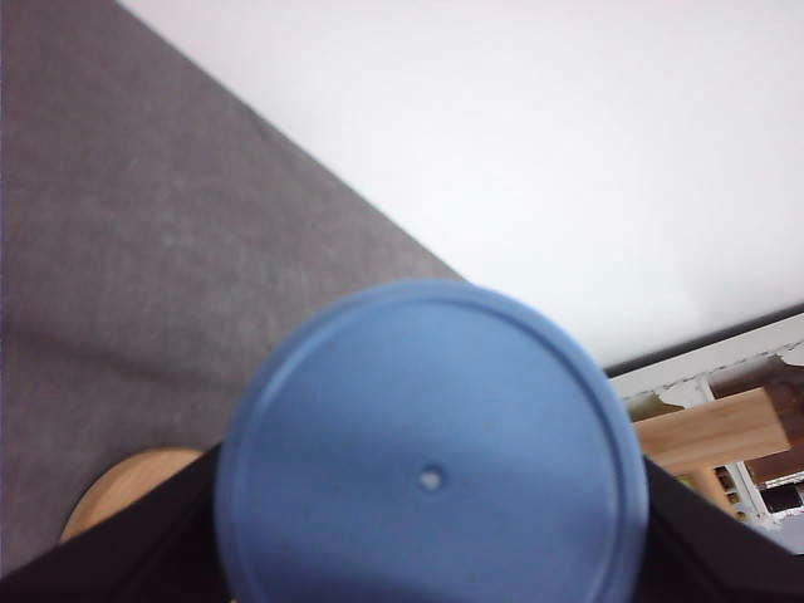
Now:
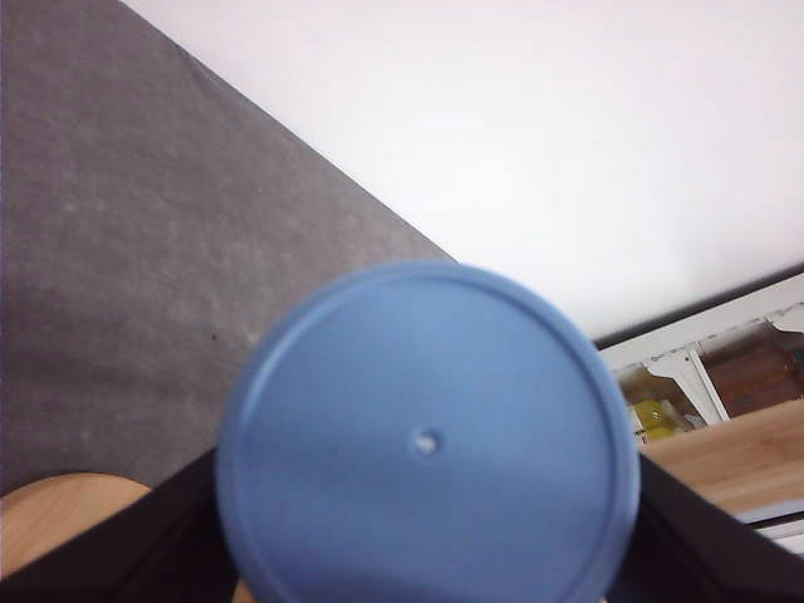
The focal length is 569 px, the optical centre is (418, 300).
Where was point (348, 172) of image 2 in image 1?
[381, 208]
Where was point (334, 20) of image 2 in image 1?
[377, 88]
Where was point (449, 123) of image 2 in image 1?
[471, 170]
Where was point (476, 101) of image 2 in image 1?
[496, 152]
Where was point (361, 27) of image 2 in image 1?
[399, 93]
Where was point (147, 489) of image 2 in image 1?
hidden
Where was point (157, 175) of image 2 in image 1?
[230, 215]
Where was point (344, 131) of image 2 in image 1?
[380, 174]
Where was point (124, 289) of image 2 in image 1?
[206, 307]
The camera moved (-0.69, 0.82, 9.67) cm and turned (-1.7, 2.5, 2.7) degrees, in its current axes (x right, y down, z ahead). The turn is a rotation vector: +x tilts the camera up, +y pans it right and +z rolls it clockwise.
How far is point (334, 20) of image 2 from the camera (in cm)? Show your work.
Match in image 1: (377, 88)
Lens distortion: small
Without the rotation = (377, 88) rotated by (1.7, -2.5, -2.7) degrees = (341, 70)
Parallax in y = 70 − 20 = 50 px
Pixels from centre = 70 − 300 = -230 px
Depth = (focal length × move down − pixels from centre × move ahead) ÷ parallax = (569 × 0.82 − (-230) × 9.67) ÷ 50 = (466.58 − (-2224.1)) ÷ 50 = 2690.68 ÷ 50 = 53.8 cm
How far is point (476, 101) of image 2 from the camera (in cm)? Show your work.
Match in image 1: (496, 152)
Lens distortion: small
Without the rotation = (496, 152) rotated by (1.7, -2.5, -2.7) degrees = (464, 132)
Parallax in y = 132 − 101 = 31 px
Pixels from centre = 132 − 300 = -168 px
Depth = (focal length × move down − pixels from centre × move ahead) ÷ parallax = (569 × 0.82 − (-168) × 9.67) ÷ 31 = (466.58 − (-1624.56)) ÷ 31 = 2091.14 ÷ 31 = 67.5 cm
